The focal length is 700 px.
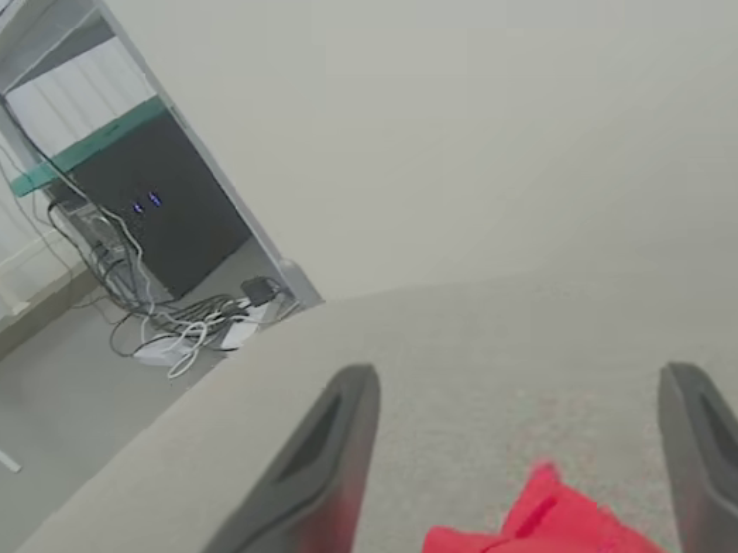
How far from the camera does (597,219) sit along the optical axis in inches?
28.24

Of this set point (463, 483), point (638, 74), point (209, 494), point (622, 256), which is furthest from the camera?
point (622, 256)

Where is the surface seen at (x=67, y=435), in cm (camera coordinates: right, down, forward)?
(-83.5, 45.0, 211.5)

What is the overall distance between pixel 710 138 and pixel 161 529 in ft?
1.723

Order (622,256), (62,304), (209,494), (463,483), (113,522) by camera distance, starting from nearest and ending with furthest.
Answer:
(463,483), (209,494), (113,522), (622,256), (62,304)

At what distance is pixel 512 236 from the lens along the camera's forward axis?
0.813 meters

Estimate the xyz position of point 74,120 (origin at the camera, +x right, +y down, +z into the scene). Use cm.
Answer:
(-106.7, -56.9, 285.1)

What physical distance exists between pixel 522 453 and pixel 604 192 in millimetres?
490

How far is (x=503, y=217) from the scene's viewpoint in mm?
806

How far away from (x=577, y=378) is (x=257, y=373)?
293mm

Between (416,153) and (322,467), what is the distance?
2.521 feet

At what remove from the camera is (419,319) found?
1.470 ft

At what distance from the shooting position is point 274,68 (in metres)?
0.901

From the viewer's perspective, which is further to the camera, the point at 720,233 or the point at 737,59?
the point at 720,233

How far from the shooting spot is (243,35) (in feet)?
2.954

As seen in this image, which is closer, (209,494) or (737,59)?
(209,494)

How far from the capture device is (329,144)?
0.921 meters

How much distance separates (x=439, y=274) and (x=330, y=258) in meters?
0.200

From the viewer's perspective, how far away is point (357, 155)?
0.900 m

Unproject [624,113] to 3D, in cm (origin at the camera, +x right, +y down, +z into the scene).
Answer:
(23.6, -15.3, 62.8)

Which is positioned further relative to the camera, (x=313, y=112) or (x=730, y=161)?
(x=313, y=112)

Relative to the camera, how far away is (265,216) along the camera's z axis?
3.614 ft

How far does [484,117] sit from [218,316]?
133.2 centimetres
